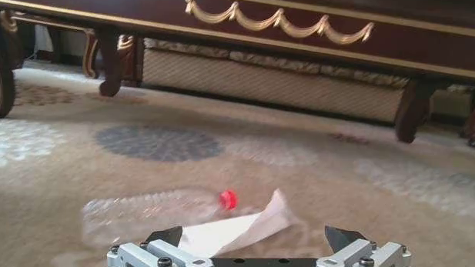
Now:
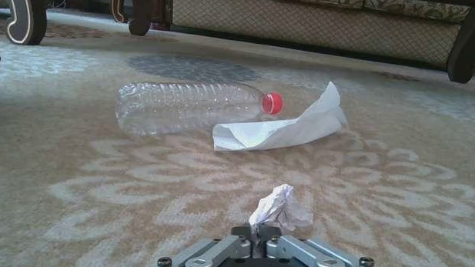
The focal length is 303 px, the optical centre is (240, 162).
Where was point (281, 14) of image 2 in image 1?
[245, 76]
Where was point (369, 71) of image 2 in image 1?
[325, 134]
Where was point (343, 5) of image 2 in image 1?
[301, 70]
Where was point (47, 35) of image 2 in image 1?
[15, 102]
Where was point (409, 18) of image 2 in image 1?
[359, 82]
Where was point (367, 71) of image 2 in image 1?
[324, 134]
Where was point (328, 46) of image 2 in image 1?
[289, 105]
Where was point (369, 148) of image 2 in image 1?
[314, 242]
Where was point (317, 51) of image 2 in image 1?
[280, 109]
